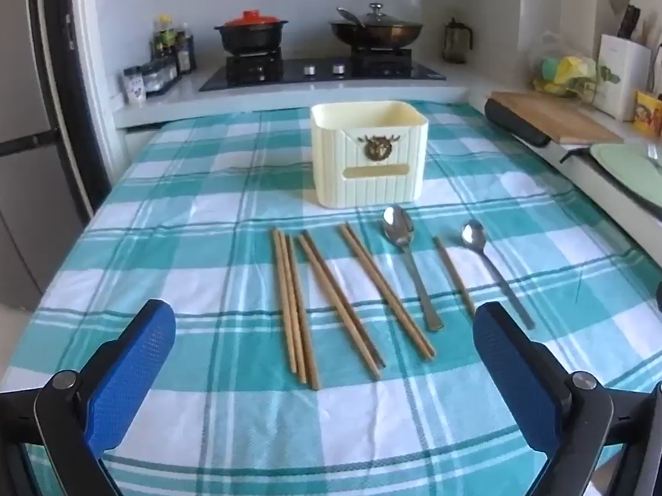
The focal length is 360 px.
(1) Quick one: depth of the chopstick near x=422, y=345?
A. 123.4 cm
B. 31.2 cm
C. 62.1 cm
D. 15.7 cm
Solution: B
(2) Would a ruler show the cream utensil holder near x=368, y=146 as wider than 10 cm?
A. Yes
B. No
Solution: A
(3) Find the distance between the chopstick near x=422, y=345 and the cream utensil holder near x=368, y=146.
A. 11.7 cm
B. 27.3 cm
C. 17.9 cm
Solution: B
